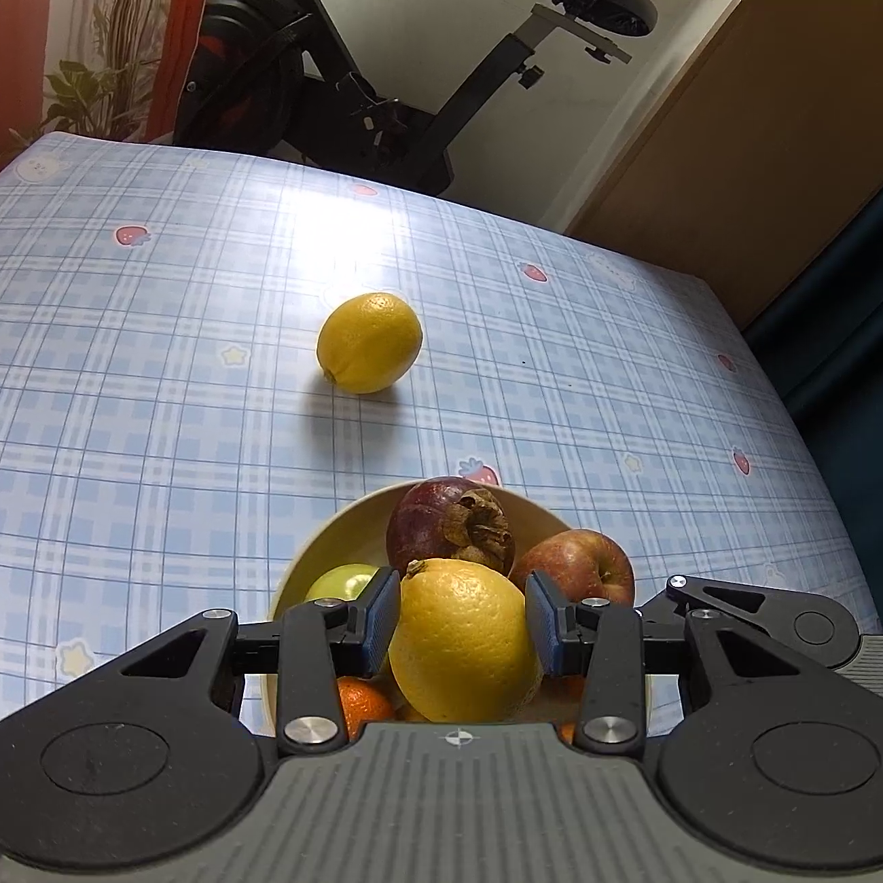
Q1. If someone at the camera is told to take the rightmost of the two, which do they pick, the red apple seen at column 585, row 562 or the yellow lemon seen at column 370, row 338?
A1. The red apple

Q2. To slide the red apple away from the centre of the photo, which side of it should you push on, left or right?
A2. Left

